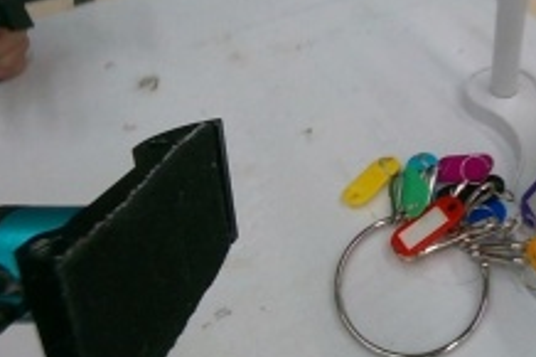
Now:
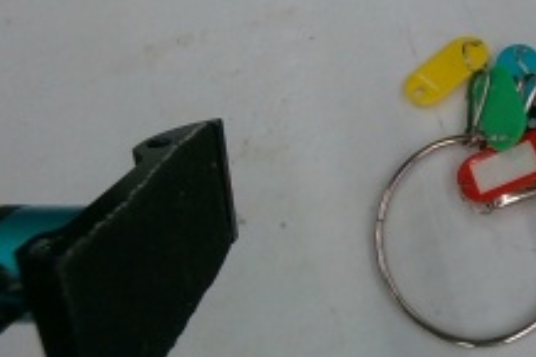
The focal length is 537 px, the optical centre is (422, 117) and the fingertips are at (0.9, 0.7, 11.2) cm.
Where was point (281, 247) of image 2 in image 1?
[262, 324]
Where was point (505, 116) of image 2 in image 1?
[416, 194]
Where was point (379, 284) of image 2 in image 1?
[344, 333]
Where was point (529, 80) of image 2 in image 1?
[430, 170]
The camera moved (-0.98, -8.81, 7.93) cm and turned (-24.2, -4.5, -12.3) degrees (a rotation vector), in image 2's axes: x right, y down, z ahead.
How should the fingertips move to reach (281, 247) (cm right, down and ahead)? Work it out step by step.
Same point in image 1: (262, 324)
Lens distortion: small
Corrected for the turn = (262, 324) rotated by (24.2, 4.5, 12.3) degrees = (301, 57)
Shift in y = 57 - 247 = -190 px
Pixels from centre = 57 - 117 = -60 px
Depth = (focal length × move down - pixels from centre × move ahead) / shift = (537 × (-8.81) - (-60) × 7.93) / (-190) = (-4730.97 - (-475.8)) / (-190) = -4255.17 / (-190) = 22.4 cm
Right of the camera = (x - centre x) × depth / focal length = (281 - 422) × 22.4 / 537 = -5.9 cm
Down from the camera = (y - centre y) × depth / focal length = (247 - 117) × 22.4 / 537 = 5.4 cm
From the fingertips = (right, down, depth) - fingertips = (-5.9, 5.4, 22.4) - (0.9, 0.7, 11.2) = (-6.8, 4.7, 11.2) cm
Would closing now pinch that exact spot? no
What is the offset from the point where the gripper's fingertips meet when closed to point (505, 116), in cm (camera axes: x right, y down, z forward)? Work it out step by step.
Same point in image 1: (416, 194)
Lens distortion: small
Corrected for the turn = (416, 194) rotated by (24.2, 4.5, 12.3) degrees = (467, -34)
Shift in y = -34 - 116 = -150 px
Pixels from centre = -34 - 117 = -151 px
Depth = (focal length × move down - pixels from centre × move ahead) / shift = (537 × (-8.81) - (-151) × 7.93) / (-150) = (-4730.97 - (-1197.43)) / (-150) = -3533.54 / (-150) = 23.6 cm
Right of the camera = (x - centre x) × depth / focal length = (505 - 422) × 23.6 / 537 = 3.6 cm
Down from the camera = (y - centre y) × depth / focal length = (116 - 117) × 23.6 / 537 = 0.0 cm
From the fingertips = (right, down, depth) - fingertips = (3.6, 0.0, 23.6) - (0.9, 0.7, 11.2) = (2.7, -0.7, 12.4) cm
Would closing now pinch that exact spot? no
